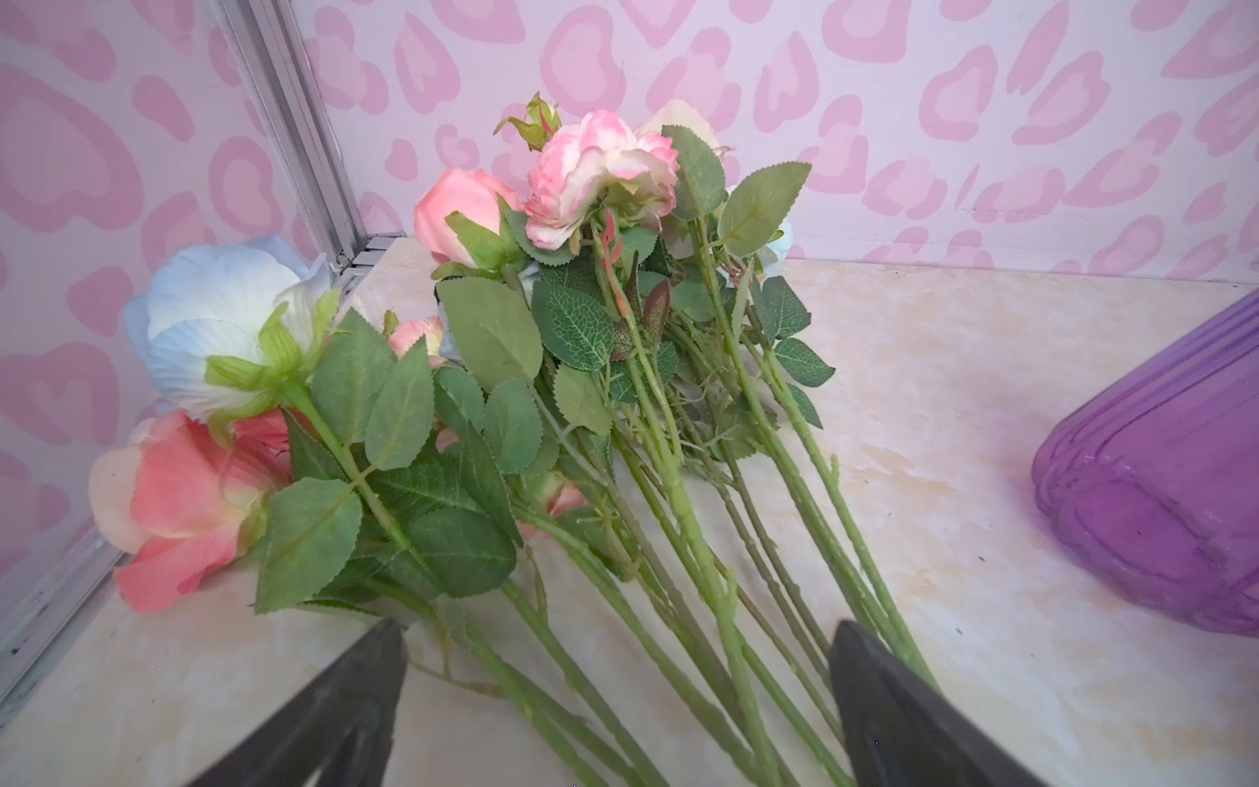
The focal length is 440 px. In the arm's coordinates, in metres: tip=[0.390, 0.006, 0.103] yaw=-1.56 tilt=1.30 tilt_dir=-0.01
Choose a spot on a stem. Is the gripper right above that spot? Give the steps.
Stem: pixel (574, 676)
Spot straight below the gripper: (604, 743)
Gap right in the image ≈ -0.011 m
Gap up in the image ≈ 0.018 m
Image right, in the arm's axes = (cos(yaw), sin(yaw)) = (cos(-1.56), sin(-1.56)) = (0.011, -1.000)
Image up, in the arm's axes = (-sin(yaw), cos(yaw)) = (1.000, 0.011)
Move = gap right * image right + gap up * image up = -0.011 * (0.011, -1.000) + 0.018 * (1.000, 0.011) = (0.018, 0.011) m
Goal = tip + move = (0.390, 0.006) + (0.018, 0.011) = (0.408, 0.017) m
Length of the move = sqrt(0.018^2 + 0.011^2) = 0.021 m
Lined up (within 0.02 m)? 0.021 >= 0.02, so no
